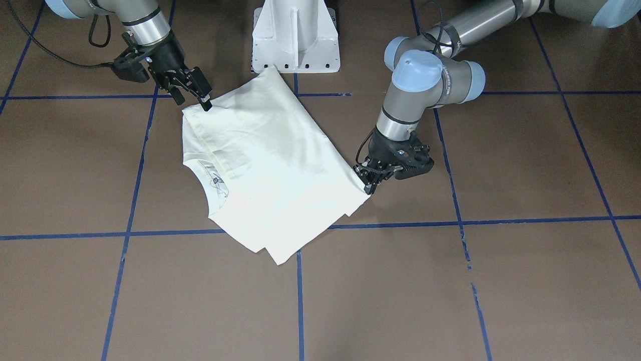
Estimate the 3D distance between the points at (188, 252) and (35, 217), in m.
0.375
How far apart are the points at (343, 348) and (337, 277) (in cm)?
14.8
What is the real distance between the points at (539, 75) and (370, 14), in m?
0.566
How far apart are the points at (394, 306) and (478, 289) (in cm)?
20.1
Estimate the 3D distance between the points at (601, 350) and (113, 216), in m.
1.140
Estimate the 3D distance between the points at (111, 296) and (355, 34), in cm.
98.6
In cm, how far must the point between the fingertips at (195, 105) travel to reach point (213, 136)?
12.5
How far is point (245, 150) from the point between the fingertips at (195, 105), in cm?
16.8
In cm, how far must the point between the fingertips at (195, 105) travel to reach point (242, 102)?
17.1
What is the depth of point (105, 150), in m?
0.894
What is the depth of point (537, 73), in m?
1.074
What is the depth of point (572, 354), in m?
0.745
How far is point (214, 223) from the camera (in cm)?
82.4
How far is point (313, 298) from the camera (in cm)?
76.7
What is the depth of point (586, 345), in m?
0.754
